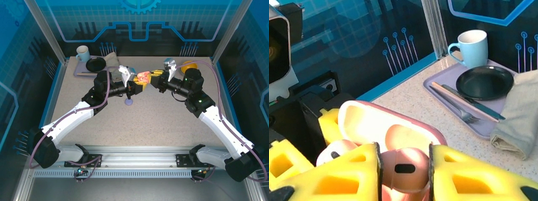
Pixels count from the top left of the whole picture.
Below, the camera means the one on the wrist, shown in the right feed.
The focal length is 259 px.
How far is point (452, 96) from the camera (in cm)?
69.9
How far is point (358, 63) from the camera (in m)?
0.83
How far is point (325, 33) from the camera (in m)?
0.75
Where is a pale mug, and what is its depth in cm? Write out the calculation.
Position in the image: (472, 47)
Edge pixels: (466, 30), (469, 69)
Apparent span = √((469 - 466)² + (69 - 30)²) = 39 px
True span ≈ 11.6 cm
Distance from the camera = focal length × true span / apparent span = 259 × 11.6 / 39 = 77.0 cm
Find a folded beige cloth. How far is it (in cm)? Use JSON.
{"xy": [523, 107], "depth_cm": 57.2}
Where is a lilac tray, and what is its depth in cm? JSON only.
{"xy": [453, 75], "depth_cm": 78.7}
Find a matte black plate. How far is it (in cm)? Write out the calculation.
Position in the image: (485, 82)
Edge pixels: (456, 83), (513, 83)
Apparent span = 513 - 456 = 57 px
True span ≈ 14.8 cm
Distance from the camera = focal length × true span / apparent span = 259 × 14.8 / 57 = 67.2 cm
